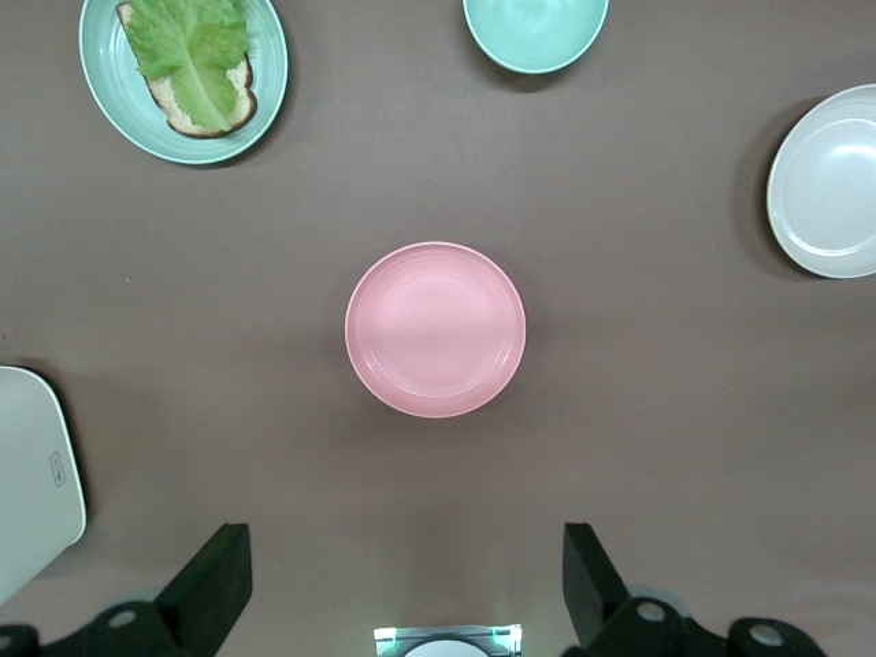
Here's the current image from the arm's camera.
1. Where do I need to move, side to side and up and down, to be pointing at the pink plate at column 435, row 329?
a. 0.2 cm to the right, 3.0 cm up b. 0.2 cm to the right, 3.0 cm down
a. 0.2 cm to the right, 3.0 cm up
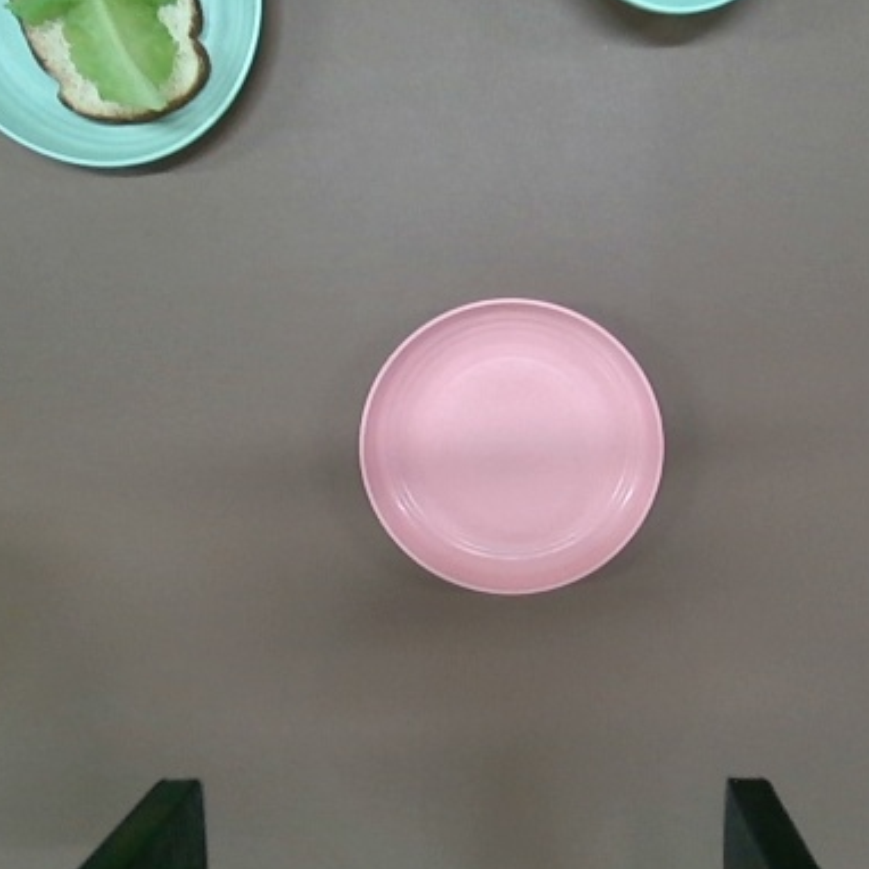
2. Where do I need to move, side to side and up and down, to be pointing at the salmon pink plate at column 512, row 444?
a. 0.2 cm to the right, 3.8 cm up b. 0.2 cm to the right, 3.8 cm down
a. 0.2 cm to the right, 3.8 cm up
